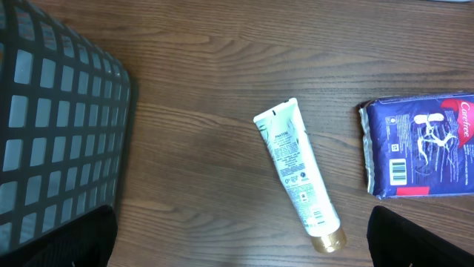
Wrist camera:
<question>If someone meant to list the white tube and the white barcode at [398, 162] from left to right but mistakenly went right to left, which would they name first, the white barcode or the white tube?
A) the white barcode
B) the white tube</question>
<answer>A)</answer>
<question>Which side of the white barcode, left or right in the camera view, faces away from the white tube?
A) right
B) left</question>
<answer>A)</answer>
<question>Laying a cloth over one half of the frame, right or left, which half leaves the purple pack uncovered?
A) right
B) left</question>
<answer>B)</answer>
